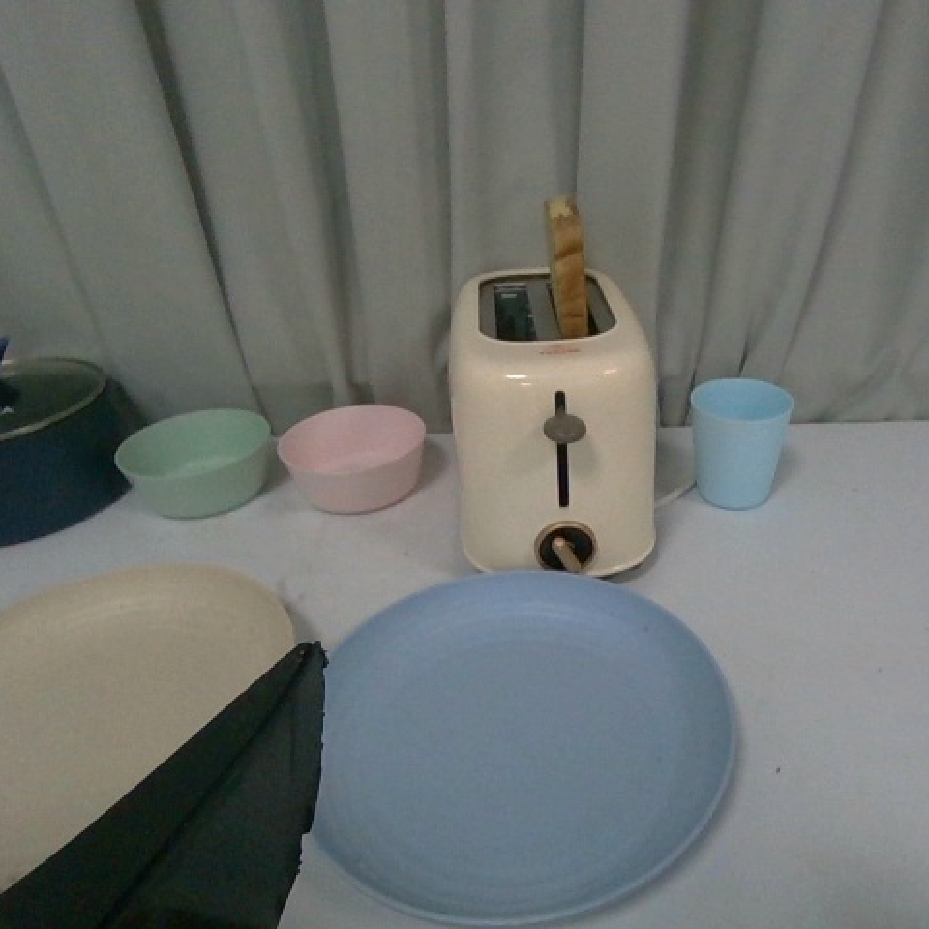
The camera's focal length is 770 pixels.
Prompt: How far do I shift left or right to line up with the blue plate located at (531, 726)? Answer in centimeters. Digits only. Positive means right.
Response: -1.7

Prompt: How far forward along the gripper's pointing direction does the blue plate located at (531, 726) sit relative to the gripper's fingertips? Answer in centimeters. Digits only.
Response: 21.5

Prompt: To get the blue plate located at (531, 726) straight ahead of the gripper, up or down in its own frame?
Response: down

